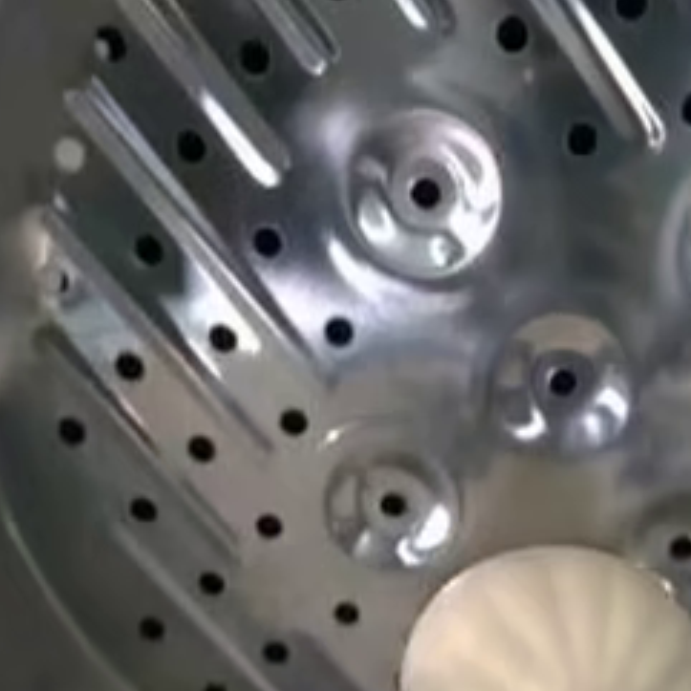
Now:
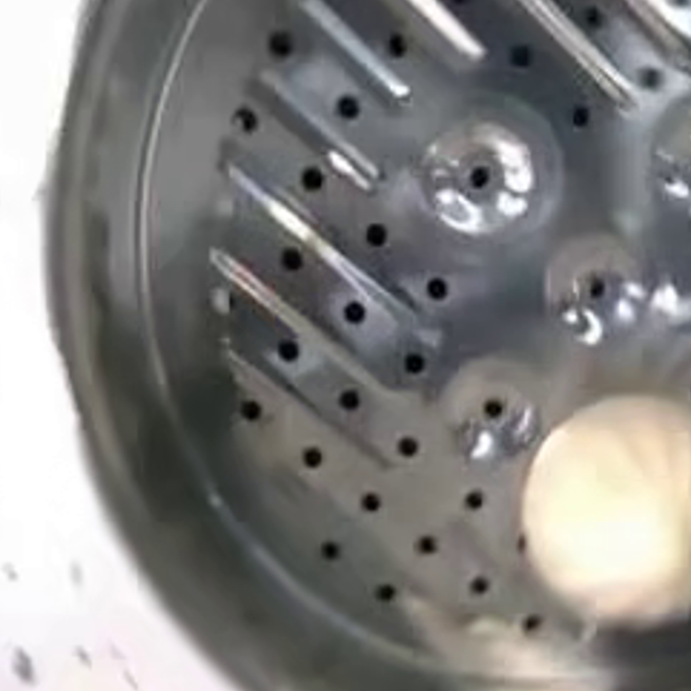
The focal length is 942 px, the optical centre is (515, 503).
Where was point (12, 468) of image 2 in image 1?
out of view
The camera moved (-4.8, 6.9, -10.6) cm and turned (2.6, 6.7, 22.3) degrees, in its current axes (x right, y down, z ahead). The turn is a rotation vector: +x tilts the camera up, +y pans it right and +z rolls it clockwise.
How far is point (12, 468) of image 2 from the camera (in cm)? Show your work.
In image 1: out of view, so can't triangulate
Estimated depth ≈ 43.4 cm
